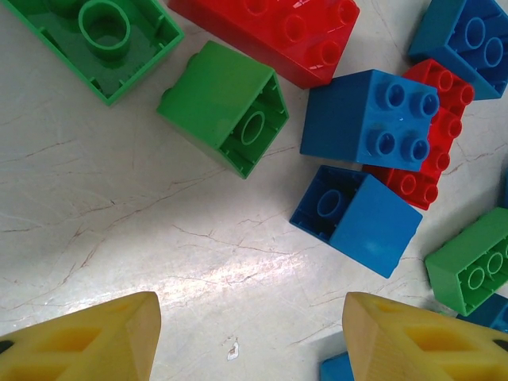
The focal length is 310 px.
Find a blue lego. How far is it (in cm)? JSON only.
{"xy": [346, 209], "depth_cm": 11.9}
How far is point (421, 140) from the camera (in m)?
0.11
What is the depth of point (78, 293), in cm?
11.8
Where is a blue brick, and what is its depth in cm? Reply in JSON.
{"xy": [463, 33], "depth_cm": 13.6}
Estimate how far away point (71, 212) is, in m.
0.11
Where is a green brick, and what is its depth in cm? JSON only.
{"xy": [226, 106], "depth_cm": 9.7}
